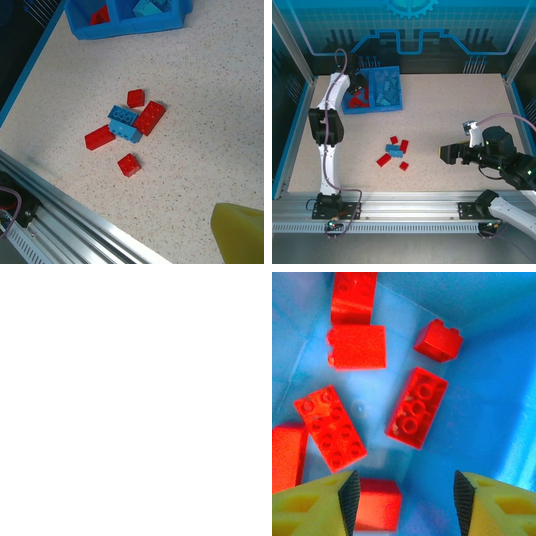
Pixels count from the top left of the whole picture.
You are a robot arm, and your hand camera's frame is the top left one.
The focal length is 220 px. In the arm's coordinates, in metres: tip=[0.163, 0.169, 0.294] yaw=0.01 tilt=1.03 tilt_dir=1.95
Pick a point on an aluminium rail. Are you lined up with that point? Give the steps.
Aluminium rail: pixel (67, 203)
Spot straight below the gripper: (207, 232)
Offset right in the image ≈ -0.269 m
Offset up in the image ≈ 0.065 m
Image right, in the arm's axes = (cos(yaw), sin(yaw)) = (cos(0.01), sin(0.01)) = (1.000, 0.010)
Image up, in the arm's axes = (-sin(yaw), cos(yaw)) = (-0.010, 1.000)
Move = offset right × image right + offset up × image up = -0.269 × (1.000, 0.010) + 0.065 × (-0.010, 1.000) = (-0.270, 0.062) m
New position = tip + move = (0.163, 0.169) + (-0.270, 0.062) = (-0.107, 0.231) m
Length of the move = √((-0.270)² + 0.062²) = 0.277 m
Lined up (within 0.02 m)? 0.277 ≥ 0.02, so no
